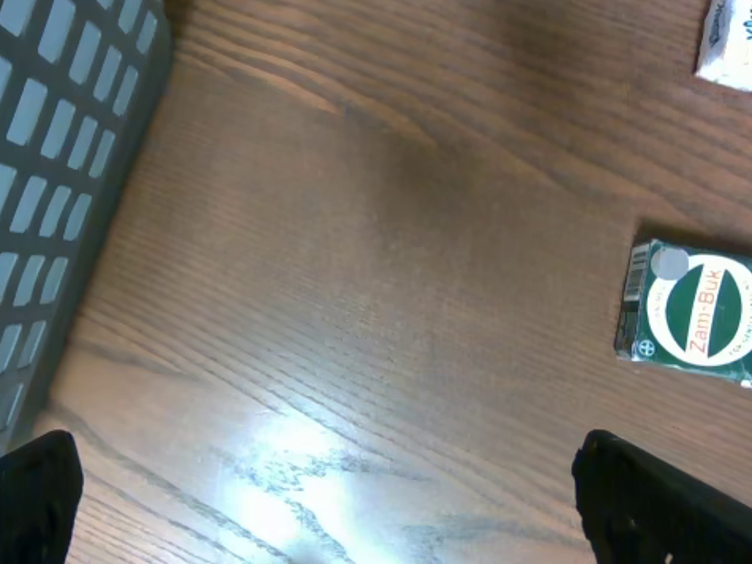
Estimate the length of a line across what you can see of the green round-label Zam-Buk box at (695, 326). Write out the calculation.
True size ≈ 6.2 cm
Edges: (687, 370), (709, 250)
Size in pixels = √((709 − 687)² + (370 − 250)²) = 122 px
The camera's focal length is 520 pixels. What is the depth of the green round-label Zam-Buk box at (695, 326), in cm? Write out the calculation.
Depth = focal length × true size ÷ size in pixels = 520 × 6.2 ÷ 122 = 26.4 cm
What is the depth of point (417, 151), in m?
0.303
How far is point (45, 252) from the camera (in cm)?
25.1
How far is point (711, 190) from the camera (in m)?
0.281
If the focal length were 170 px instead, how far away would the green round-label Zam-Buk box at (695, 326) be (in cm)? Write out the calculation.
Depth = focal length × true size ÷ size in pixels = 170 × 6.2 ÷ 122 = 8.6 cm
